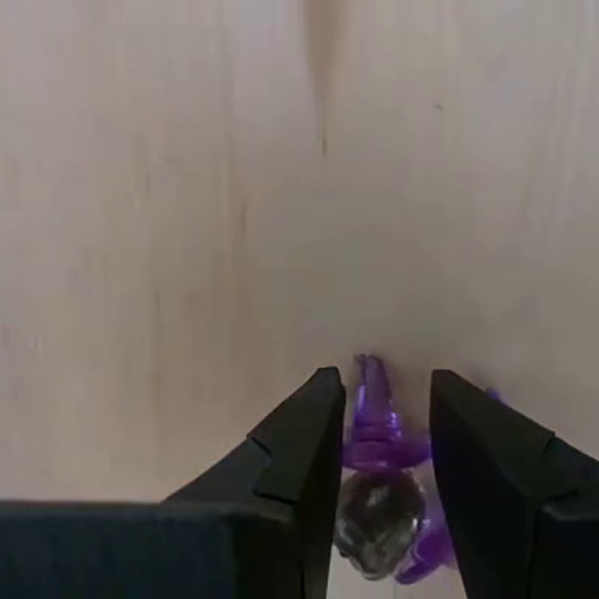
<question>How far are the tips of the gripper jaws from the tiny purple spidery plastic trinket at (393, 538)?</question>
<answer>It's 27 millimeters.</answer>
